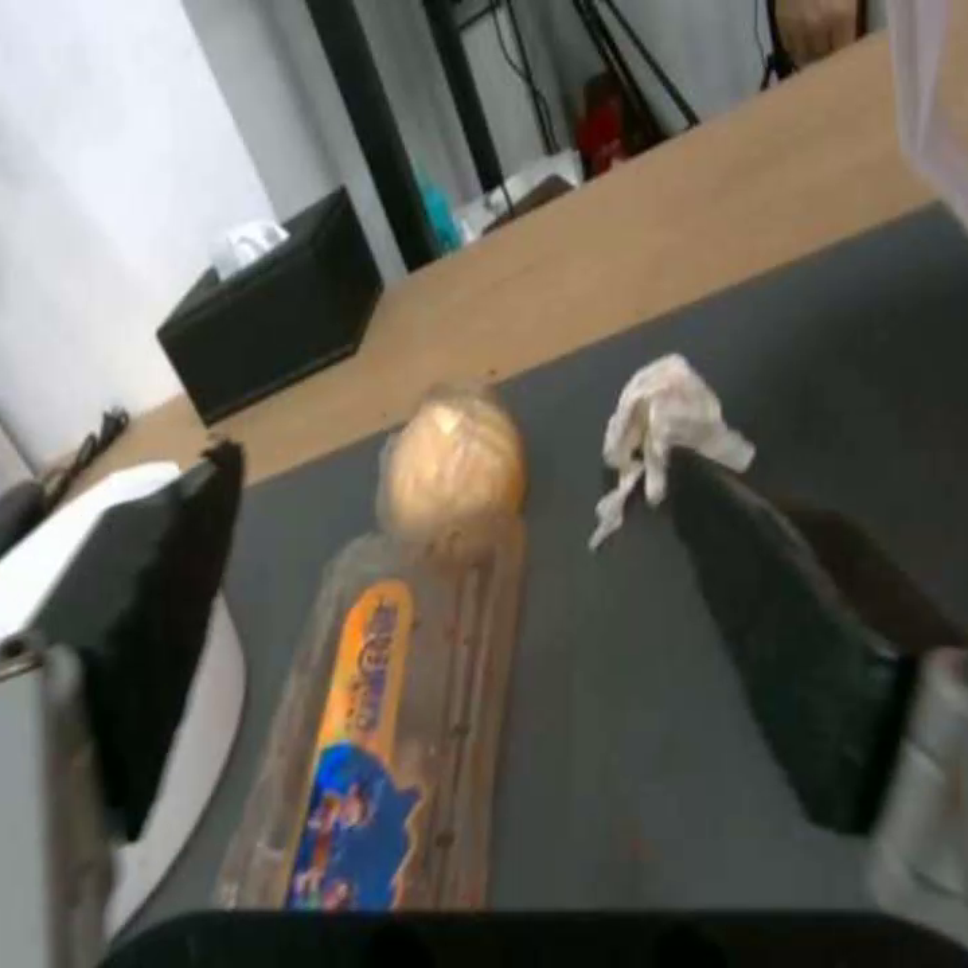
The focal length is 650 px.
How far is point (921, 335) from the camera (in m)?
0.300
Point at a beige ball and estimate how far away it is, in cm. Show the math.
Pixel: (456, 461)
Opposite edges: (386, 458), (525, 482)
Size in pixels = sqrt((525 - 386)**2 + (482 - 458)**2) = 141 px
Physical size ~ 7.6 cm
Distance from the camera = focal length * physical size / size in pixels = 650 * 7.6 / 141 = 35.0 cm
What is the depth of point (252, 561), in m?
0.476
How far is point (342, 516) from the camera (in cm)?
45.2
